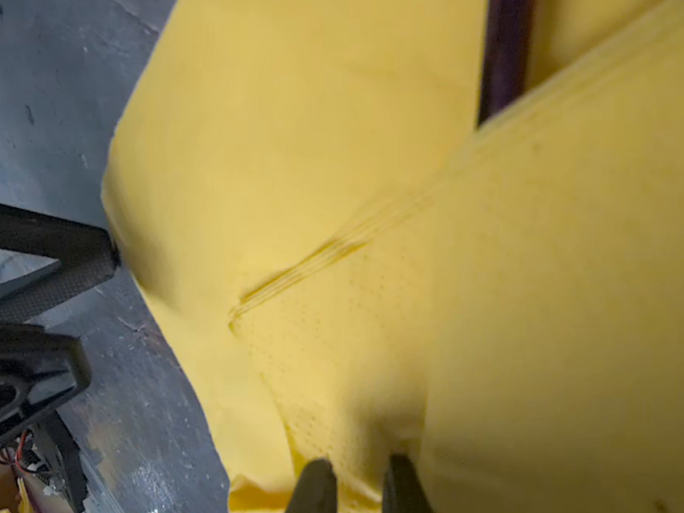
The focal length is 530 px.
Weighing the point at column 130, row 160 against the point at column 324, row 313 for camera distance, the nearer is the point at column 324, row 313.
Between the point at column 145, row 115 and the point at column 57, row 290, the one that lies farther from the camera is the point at column 57, row 290.
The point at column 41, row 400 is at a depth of 5.5 in.
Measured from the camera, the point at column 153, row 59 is 4.2 in away.
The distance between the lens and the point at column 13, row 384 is 5.2 in.
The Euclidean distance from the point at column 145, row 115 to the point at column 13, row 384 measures 2.7 in.
